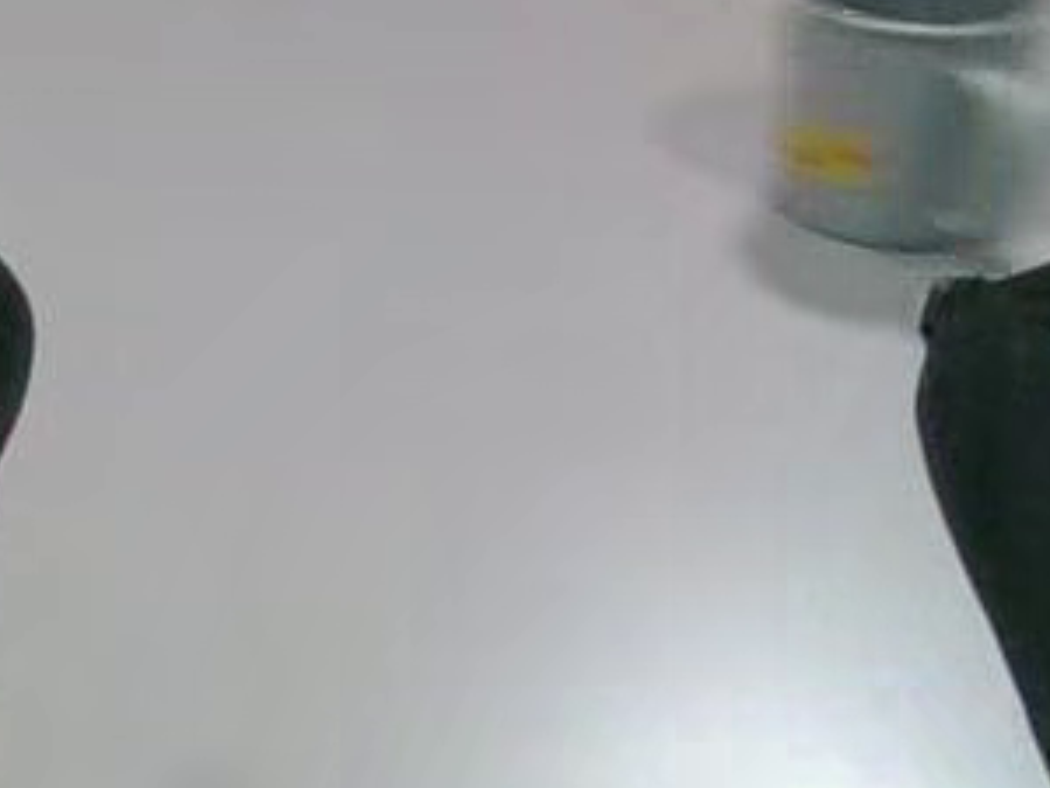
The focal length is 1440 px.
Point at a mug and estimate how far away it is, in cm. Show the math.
Pixel: (908, 96)
Edges: (786, 83), (1025, 113)
Span in the image = sqrt((1025 - 786)**2 + (113 - 83)**2) = 241 px
Actual span ~ 6.5 cm
Depth = focal length * actual span / span in the image = 1440 * 6.5 / 241 = 38.8 cm
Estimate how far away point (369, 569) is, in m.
0.341
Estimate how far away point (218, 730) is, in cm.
30.4
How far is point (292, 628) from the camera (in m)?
0.327
